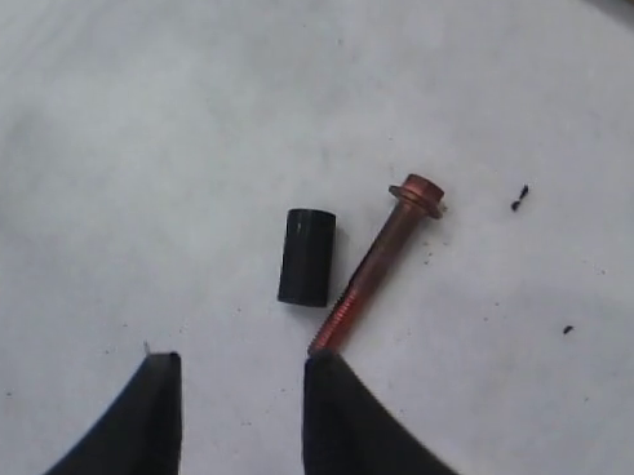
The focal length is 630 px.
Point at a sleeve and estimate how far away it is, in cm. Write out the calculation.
Location: (307, 257)
Endpoints: (302, 304), (313, 210)
Apparent size = √((313 - 302)² + (304 - 210)²) = 95 px
Physical size ≈ 3.4 cm
Depth = focal length · physical size / apparent size = 630 · 3.4 / 95 = 22.5 cm
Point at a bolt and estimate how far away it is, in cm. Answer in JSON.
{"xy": [376, 262], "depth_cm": 22.3}
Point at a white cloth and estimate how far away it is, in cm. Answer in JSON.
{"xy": [12, 116], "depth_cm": 27.5}
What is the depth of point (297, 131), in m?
0.247
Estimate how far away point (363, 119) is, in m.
0.243
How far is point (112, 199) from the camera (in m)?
0.258
